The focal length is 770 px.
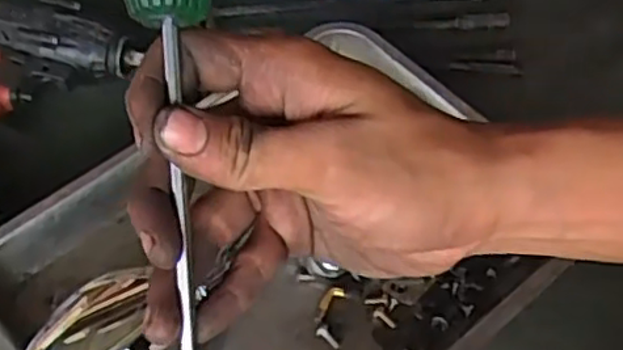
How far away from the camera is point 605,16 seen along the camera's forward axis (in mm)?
732

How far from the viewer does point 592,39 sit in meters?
0.722

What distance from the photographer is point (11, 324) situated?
1.838 feet

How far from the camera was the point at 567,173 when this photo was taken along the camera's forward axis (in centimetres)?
27.4

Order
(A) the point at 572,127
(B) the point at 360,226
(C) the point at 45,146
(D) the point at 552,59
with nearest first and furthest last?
(B) the point at 360,226 → (A) the point at 572,127 → (C) the point at 45,146 → (D) the point at 552,59

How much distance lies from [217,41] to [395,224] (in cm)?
8.7

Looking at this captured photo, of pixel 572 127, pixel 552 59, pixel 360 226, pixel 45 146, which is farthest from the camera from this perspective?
pixel 552 59

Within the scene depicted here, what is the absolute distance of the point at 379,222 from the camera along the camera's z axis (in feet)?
0.805

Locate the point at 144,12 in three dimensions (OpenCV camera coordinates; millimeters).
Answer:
(-55, -53, 250)

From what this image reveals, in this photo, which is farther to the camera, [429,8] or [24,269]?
[429,8]

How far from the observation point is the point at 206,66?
10.34 inches

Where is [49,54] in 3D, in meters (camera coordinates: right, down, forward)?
(-0.225, -0.103, 0.654)

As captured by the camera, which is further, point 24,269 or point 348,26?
point 348,26

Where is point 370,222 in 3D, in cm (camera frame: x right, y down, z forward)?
(1.9, 1.5, 24.5)

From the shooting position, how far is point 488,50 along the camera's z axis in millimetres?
712

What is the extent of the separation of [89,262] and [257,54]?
37.6cm

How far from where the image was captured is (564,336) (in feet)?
1.872

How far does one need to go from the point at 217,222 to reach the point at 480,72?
478mm

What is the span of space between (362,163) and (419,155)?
22 mm

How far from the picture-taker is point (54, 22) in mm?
656

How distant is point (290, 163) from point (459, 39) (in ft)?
1.676

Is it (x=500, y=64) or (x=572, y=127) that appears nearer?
(x=572, y=127)

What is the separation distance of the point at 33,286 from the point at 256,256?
0.365 meters
